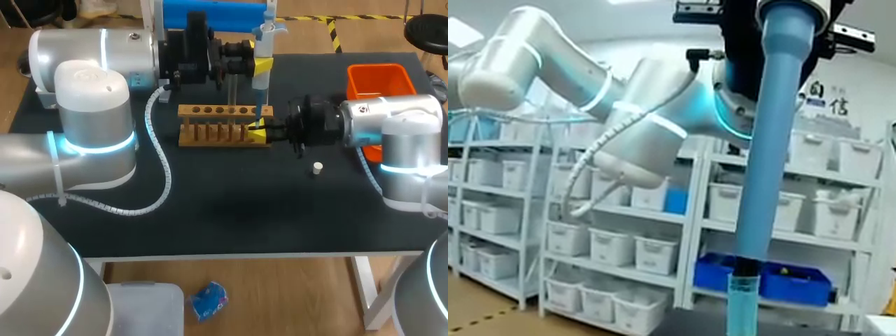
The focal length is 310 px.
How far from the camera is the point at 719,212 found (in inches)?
74.73

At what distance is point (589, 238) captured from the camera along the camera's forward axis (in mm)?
2285

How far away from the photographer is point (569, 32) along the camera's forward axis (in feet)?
9.852

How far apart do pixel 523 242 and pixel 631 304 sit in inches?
42.05

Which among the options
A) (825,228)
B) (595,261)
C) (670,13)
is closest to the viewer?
(825,228)

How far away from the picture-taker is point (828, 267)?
205.1 cm

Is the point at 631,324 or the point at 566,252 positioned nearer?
the point at 631,324

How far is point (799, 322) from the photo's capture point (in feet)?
6.147

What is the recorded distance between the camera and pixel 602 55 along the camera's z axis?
3.024m

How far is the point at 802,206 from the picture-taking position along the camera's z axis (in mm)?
1862

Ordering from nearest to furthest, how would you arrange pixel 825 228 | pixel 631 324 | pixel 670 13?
1. pixel 825 228
2. pixel 631 324
3. pixel 670 13

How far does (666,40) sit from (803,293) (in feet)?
8.280

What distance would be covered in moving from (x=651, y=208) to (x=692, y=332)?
4.969ft

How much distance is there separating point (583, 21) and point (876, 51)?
2718 millimetres

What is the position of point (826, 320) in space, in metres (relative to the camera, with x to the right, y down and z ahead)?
(1.124, 1.113, 1.838)

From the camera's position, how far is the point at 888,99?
2127mm

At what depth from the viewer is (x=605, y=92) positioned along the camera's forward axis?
583 millimetres

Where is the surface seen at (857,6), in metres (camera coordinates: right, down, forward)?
(1.228, -1.280, 1.728)

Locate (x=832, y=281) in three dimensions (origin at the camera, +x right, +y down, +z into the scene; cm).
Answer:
(123.2, 85.8, 200.7)

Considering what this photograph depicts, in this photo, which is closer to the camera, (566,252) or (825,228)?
(825,228)

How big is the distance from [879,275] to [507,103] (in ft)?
8.281

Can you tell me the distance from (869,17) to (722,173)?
1698mm

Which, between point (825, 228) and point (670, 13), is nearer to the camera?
point (825, 228)
